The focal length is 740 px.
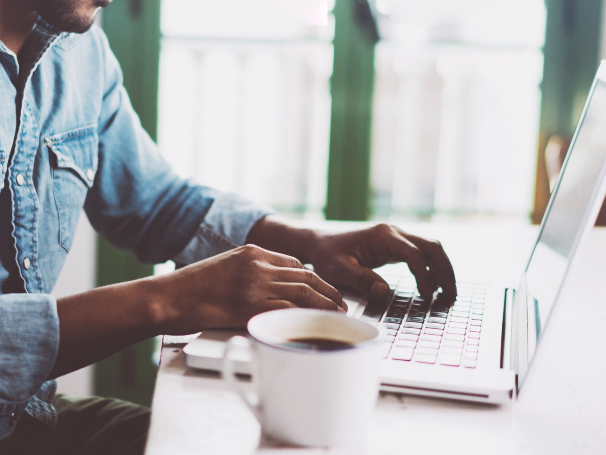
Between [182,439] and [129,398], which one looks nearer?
[182,439]

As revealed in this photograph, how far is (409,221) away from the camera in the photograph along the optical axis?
7.55ft

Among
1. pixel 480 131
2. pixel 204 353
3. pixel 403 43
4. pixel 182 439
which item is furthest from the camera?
pixel 480 131

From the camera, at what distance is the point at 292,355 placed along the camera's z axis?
0.45m

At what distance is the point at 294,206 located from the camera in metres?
2.28

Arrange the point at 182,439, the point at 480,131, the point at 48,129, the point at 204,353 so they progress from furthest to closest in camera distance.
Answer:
the point at 480,131 > the point at 48,129 > the point at 204,353 > the point at 182,439

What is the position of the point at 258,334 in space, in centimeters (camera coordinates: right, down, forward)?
(-3, 7, 50)

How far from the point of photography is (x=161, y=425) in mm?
515

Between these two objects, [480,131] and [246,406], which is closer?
[246,406]

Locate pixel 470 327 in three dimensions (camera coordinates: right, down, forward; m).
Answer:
(0.16, 0.10, 0.73)

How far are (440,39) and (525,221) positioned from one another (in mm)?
627

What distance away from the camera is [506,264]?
43.0 inches

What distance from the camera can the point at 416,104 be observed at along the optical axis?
232 centimetres

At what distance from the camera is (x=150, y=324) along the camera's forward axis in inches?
25.3

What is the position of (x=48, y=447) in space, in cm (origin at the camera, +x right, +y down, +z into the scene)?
(-30, 26, 86)

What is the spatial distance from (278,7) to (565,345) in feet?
5.08

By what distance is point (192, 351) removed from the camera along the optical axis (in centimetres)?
61

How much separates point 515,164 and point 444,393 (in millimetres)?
1948

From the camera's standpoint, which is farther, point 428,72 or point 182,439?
point 428,72

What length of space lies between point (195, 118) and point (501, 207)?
3.38 ft

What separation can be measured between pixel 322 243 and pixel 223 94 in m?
1.42

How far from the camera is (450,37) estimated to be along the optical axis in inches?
82.6

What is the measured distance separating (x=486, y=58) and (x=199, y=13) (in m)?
0.90
